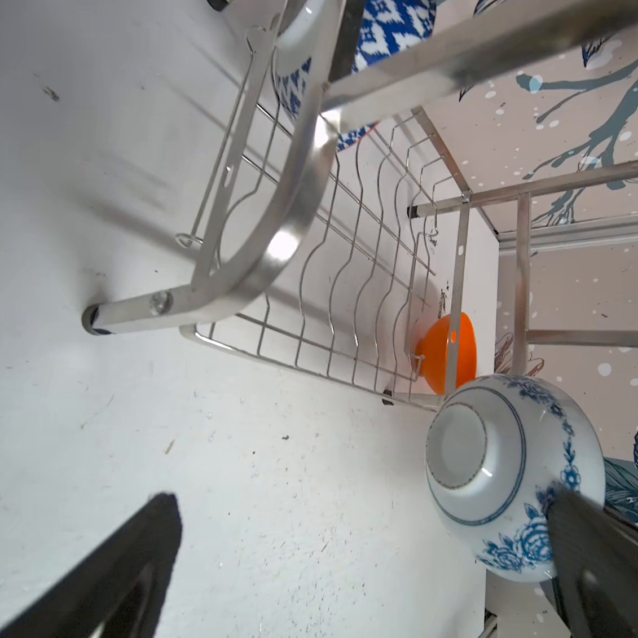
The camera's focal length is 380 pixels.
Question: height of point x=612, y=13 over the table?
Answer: 23.5 cm

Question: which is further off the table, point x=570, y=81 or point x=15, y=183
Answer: point x=570, y=81

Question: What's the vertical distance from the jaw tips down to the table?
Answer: 17.9 cm

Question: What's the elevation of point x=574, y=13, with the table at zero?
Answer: 22.8 cm

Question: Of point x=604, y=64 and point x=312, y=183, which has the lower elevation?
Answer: point x=312, y=183

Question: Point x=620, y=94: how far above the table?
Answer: 24.0 cm

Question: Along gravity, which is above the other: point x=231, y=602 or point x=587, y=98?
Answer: point x=587, y=98

